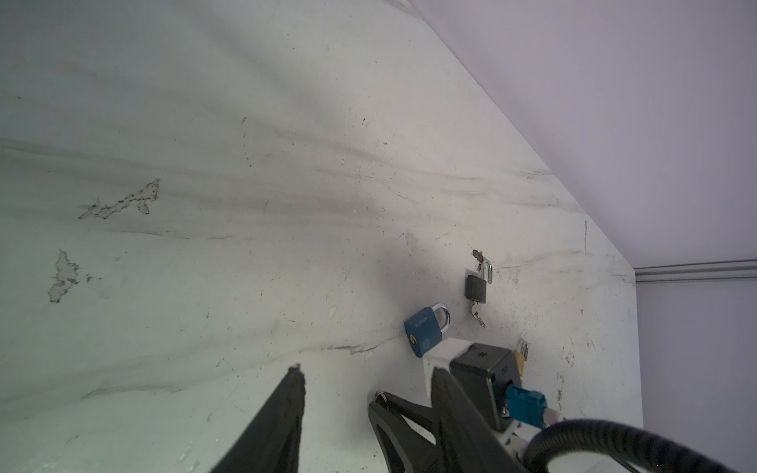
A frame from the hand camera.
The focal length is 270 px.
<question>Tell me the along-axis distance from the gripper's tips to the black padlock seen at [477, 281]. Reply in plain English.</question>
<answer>Looking down the gripper's axis, the fingertips are behind the black padlock seen at [477, 281] by 0.219 metres.</answer>
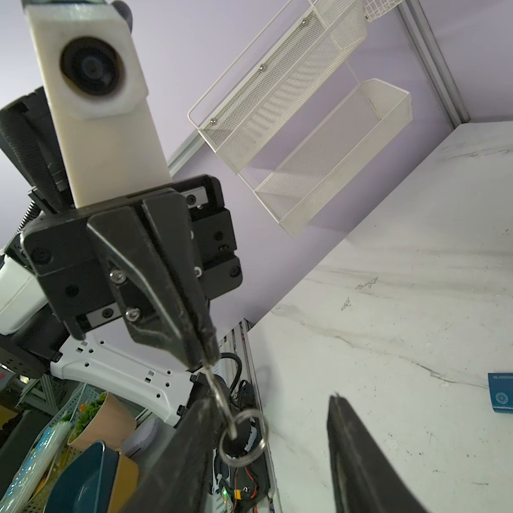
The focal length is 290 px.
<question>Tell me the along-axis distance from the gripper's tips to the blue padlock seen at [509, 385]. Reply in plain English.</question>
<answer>Looking down the gripper's axis, the fingertips are behind the blue padlock seen at [509, 385] by 0.141 metres.</answer>
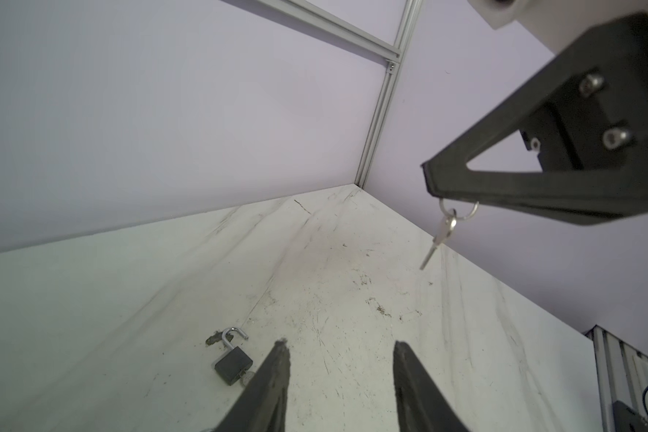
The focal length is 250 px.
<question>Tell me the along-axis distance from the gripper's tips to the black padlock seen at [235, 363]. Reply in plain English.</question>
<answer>Looking down the gripper's axis, the fingertips are behind the black padlock seen at [235, 363] by 0.129 metres.</answer>
